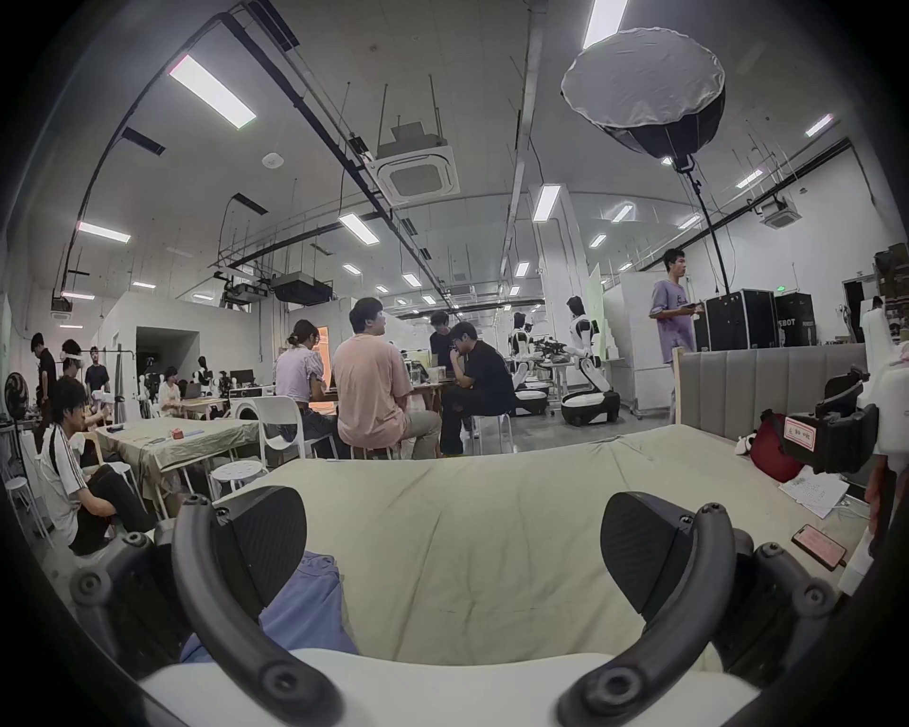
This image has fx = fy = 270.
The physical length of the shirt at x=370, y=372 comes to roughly 70 cm.
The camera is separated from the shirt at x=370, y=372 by 152 cm.
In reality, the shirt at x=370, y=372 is 46 cm wide.
